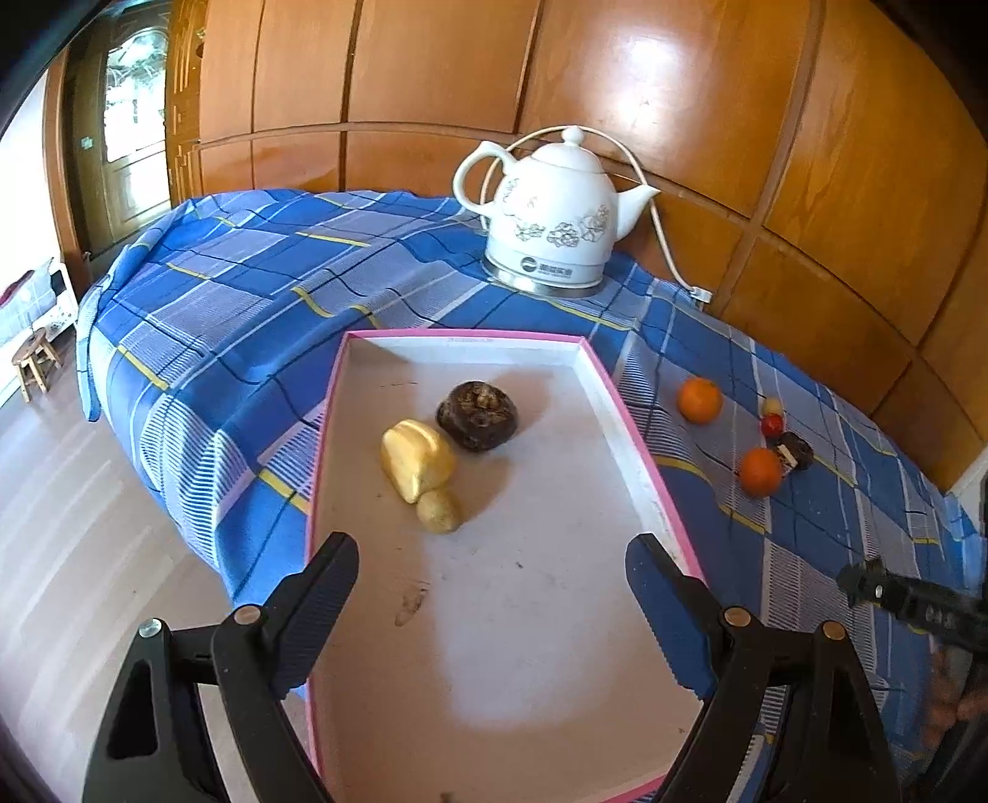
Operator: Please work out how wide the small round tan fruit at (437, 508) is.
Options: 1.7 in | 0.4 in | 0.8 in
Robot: 0.8 in
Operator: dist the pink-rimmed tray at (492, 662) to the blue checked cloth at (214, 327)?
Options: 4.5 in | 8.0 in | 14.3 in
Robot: 14.3 in
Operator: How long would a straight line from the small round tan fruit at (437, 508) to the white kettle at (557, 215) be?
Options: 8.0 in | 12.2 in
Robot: 12.2 in
